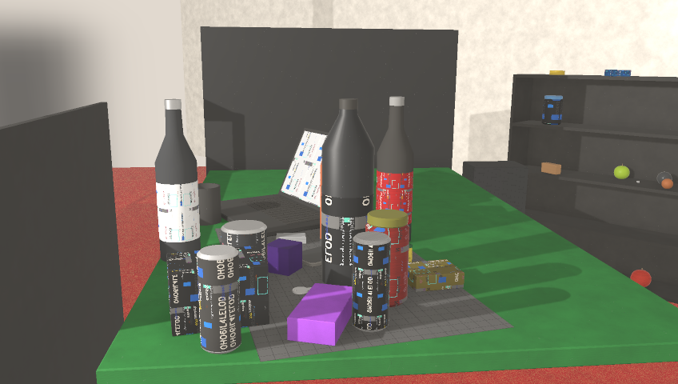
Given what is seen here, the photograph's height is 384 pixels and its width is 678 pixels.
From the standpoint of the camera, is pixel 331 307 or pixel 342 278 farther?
pixel 342 278

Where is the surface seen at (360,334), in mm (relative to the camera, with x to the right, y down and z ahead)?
(30, 199, 828)

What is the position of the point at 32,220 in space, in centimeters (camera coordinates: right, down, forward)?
(-69.7, 6.5, 135.2)

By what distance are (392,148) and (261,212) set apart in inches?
16.01

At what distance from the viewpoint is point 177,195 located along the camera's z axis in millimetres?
1089

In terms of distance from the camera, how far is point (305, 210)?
1.456 m

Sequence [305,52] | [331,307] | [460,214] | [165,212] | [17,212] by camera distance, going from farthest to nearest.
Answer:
1. [305,52]
2. [460,214]
3. [17,212]
4. [165,212]
5. [331,307]

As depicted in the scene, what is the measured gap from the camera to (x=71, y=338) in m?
1.596

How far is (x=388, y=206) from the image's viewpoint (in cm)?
122.1

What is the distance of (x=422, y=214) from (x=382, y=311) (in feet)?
2.234

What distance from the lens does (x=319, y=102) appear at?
203.4cm

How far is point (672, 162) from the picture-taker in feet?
8.437

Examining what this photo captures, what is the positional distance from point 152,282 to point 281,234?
31.0 centimetres

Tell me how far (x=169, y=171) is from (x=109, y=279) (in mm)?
1048

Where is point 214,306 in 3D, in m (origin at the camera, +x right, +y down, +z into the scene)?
(-0.157, 0.144, 0.753)

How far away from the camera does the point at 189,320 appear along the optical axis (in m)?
0.821

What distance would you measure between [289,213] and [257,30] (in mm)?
804

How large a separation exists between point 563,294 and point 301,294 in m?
0.432

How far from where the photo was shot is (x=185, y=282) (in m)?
0.808

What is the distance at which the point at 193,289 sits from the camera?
813mm

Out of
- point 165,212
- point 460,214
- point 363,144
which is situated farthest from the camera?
point 460,214

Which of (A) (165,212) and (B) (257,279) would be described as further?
(A) (165,212)

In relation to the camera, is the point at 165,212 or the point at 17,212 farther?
the point at 17,212
